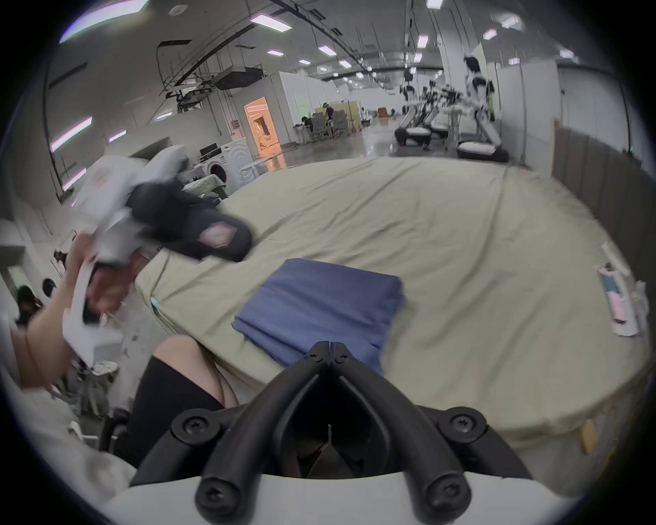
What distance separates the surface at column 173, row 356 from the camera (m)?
About 0.242m from the camera.
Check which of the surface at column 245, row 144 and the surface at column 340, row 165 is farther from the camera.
The more distant is the surface at column 245, row 144.
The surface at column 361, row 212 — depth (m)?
Roughly 0.517m from the viewpoint.
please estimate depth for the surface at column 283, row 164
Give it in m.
It's roughly 4.345m from the lens.
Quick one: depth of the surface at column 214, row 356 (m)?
Depth: 0.293m.
